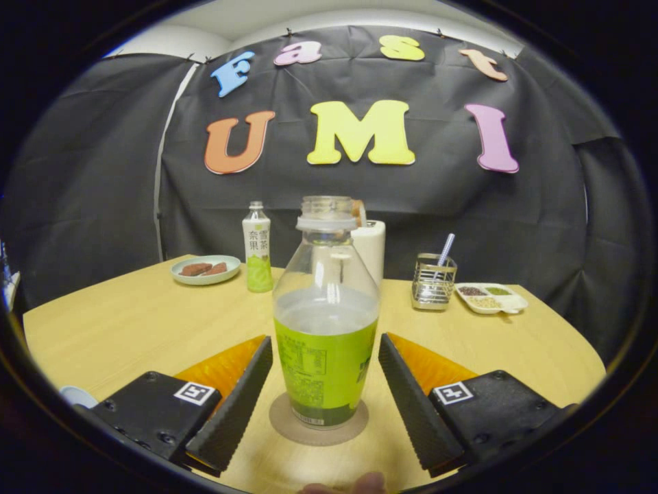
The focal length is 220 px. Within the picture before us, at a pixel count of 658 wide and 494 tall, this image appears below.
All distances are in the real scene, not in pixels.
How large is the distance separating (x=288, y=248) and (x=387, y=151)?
472 mm

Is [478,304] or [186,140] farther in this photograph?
[186,140]

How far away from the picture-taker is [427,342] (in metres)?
0.279

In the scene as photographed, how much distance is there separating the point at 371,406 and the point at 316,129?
799 mm

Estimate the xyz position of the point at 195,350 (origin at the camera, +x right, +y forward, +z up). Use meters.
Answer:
(-0.191, 0.236, -0.168)

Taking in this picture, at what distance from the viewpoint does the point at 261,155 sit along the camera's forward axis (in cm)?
68.7

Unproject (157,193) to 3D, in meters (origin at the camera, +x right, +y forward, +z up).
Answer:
(-0.807, 0.771, 0.297)

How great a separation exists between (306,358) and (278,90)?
0.961 m

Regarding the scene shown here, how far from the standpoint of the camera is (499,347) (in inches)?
8.94

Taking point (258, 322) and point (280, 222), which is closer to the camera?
point (258, 322)

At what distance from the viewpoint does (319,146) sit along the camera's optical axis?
64.6cm

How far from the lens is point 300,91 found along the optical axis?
2.041 feet

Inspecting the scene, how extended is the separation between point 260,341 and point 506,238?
2.396 feet

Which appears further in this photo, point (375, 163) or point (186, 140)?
point (186, 140)

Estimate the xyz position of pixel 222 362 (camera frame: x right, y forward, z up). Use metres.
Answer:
(-0.060, 0.097, -0.074)

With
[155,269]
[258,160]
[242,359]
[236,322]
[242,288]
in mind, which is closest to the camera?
[242,359]

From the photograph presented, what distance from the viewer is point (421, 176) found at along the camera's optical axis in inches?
22.87

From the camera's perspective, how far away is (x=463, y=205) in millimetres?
558

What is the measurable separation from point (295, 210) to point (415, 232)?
377 mm

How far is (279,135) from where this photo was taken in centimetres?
66.5

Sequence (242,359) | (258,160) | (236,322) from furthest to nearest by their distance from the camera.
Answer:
(258,160) > (236,322) > (242,359)

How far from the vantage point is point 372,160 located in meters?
0.615

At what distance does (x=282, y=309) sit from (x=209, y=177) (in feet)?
2.760
